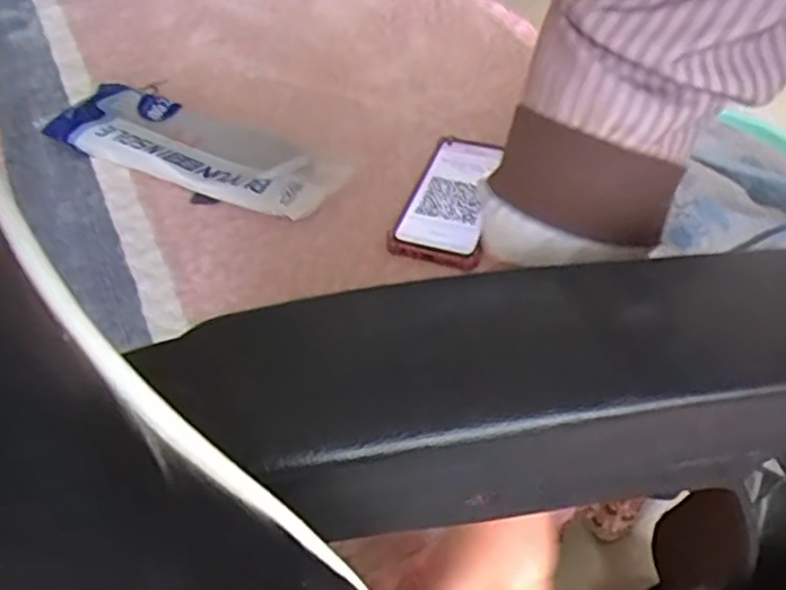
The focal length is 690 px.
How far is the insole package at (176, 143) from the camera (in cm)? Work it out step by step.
Edge pixels: (65, 108), (325, 199)
True size ≈ 25.8 cm
Size in pixels = √((325 - 65)² + (199 - 108)²) = 275 px
Depth = focal length × true size / size in pixels = 690 × 25.8 / 275 = 64.7 cm
